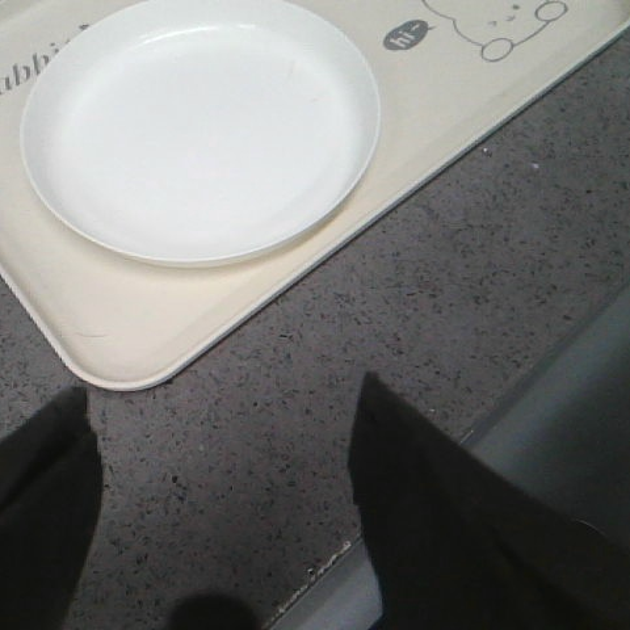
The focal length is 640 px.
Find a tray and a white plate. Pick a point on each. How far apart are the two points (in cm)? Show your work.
Tray: pixel (126, 320), depth ≈ 29.5 cm
White plate: pixel (198, 130), depth ≈ 34.6 cm
Difference across the image ≈ 10.4 cm
Depth difference = 34.6 - 29.5 = 5.1 cm
Straight-line distance = √(difference across the image² + depth difference²) = √(10.4² + 5.1²) = 11.6 cm
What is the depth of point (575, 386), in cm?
26.5
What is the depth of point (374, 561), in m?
0.11
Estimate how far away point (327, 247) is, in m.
0.30
